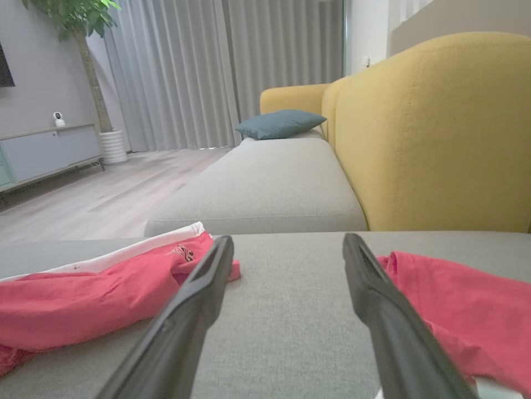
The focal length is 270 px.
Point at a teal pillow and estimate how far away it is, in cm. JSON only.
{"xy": [282, 123], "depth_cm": 168.8}
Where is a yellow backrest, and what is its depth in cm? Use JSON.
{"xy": [449, 111], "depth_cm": 46.1}
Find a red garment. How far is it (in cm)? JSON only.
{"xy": [525, 336], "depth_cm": 19.7}
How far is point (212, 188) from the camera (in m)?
0.767
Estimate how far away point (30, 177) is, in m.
2.097
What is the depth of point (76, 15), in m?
2.585
